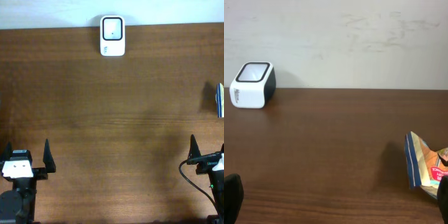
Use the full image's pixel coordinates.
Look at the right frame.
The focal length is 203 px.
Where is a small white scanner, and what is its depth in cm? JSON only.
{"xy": [253, 84], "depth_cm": 50.3}
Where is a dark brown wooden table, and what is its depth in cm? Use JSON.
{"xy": [328, 143], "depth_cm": 39.7}
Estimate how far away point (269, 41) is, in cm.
58.3
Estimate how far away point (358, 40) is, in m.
0.572
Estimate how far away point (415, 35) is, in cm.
55.9
